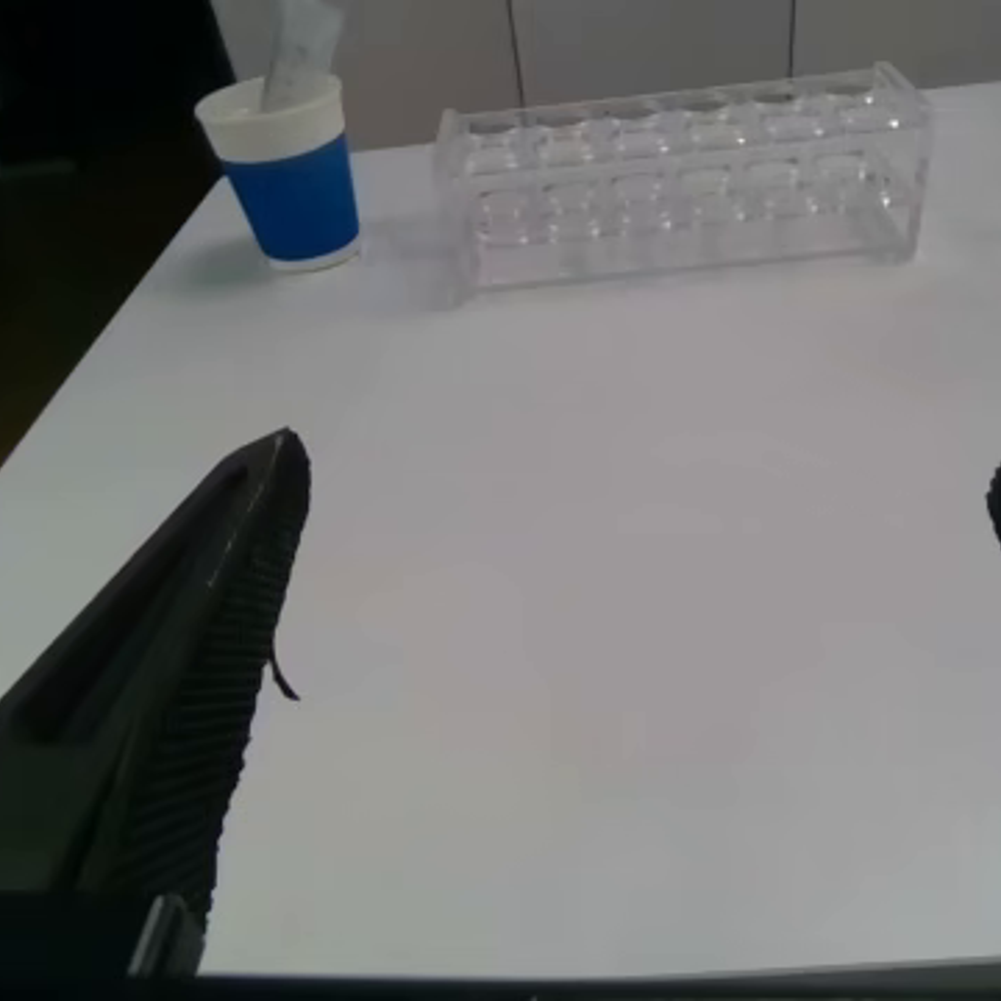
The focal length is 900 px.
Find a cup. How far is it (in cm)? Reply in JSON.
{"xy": [282, 148], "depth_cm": 46.7}
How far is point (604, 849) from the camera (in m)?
0.239
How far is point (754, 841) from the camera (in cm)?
23.5
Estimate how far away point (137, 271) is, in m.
2.388
